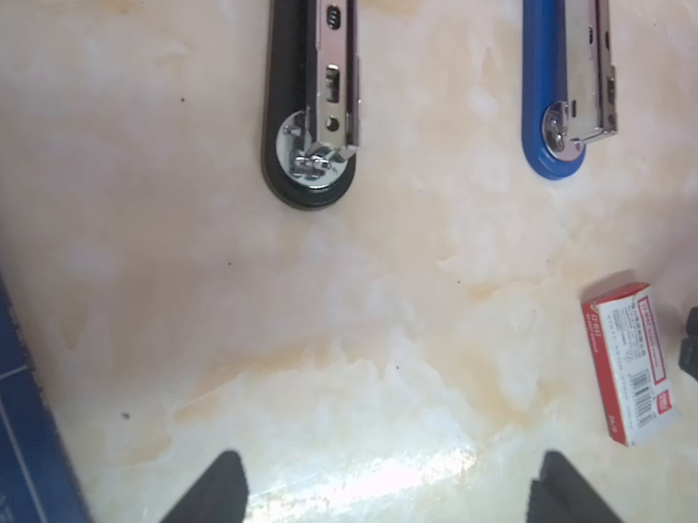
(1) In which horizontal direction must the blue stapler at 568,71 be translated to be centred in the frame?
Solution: left
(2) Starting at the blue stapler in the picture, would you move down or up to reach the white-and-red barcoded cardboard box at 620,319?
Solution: down
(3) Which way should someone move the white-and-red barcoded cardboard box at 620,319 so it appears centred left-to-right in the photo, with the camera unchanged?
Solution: left
